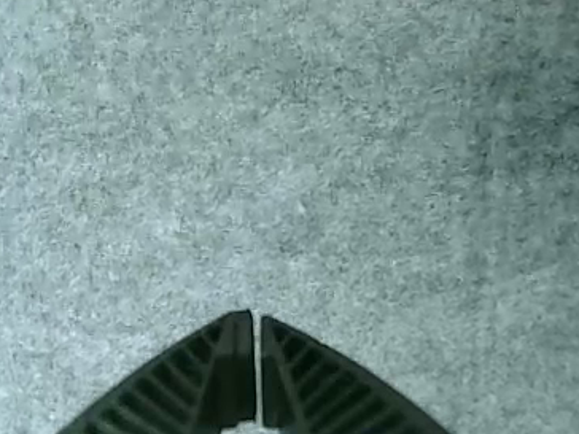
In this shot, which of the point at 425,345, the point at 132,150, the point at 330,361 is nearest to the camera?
the point at 330,361

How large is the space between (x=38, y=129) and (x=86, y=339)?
0.266 ft

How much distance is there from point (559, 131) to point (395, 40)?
6.0 cm

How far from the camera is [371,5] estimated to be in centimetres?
23.7

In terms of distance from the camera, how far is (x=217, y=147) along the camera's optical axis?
254 millimetres

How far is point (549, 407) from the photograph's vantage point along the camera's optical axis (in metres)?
0.228

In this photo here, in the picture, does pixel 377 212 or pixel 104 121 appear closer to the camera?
pixel 377 212

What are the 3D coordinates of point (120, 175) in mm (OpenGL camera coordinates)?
(-62, 15, -264)

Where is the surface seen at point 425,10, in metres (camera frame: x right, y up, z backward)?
(0.044, 0.067, -0.232)

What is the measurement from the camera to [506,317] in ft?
0.755

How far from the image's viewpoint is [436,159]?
234 millimetres

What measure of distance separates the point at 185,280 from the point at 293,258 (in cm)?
4.1

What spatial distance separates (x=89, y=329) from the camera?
0.271 meters

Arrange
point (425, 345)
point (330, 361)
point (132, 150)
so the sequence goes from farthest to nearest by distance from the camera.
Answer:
1. point (132, 150)
2. point (425, 345)
3. point (330, 361)

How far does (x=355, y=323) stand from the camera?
0.798 feet

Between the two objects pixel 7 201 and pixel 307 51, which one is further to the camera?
pixel 7 201

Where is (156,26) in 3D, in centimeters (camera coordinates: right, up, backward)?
(-4.8, 6.8, -25.8)

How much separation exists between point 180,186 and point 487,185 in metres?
0.107

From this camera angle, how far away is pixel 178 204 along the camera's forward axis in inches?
10.19

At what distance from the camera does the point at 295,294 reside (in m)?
0.248

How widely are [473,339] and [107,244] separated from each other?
0.135 meters

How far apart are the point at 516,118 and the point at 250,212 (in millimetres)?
94
